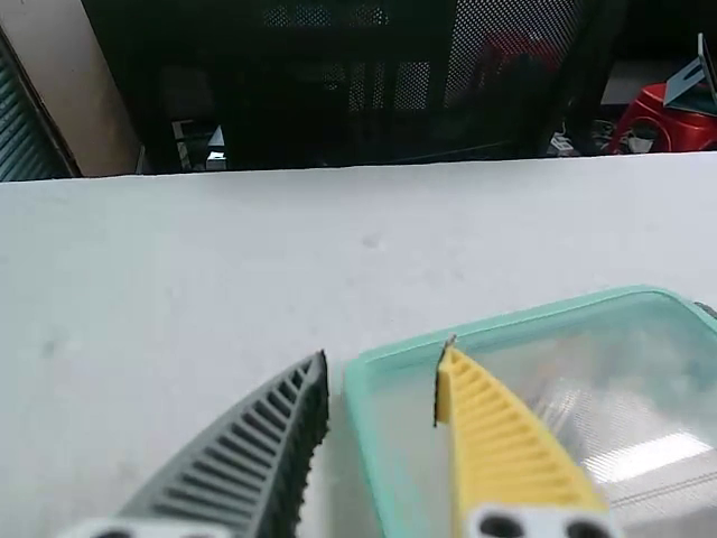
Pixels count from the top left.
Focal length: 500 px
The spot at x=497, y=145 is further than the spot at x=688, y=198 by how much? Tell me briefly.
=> Around 229 mm deeper.
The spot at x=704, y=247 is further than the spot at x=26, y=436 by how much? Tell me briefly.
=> Around 138 mm deeper.
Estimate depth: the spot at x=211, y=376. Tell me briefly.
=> Around 297 mm.
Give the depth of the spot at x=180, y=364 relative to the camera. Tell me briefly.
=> Somewhere near 303 mm.
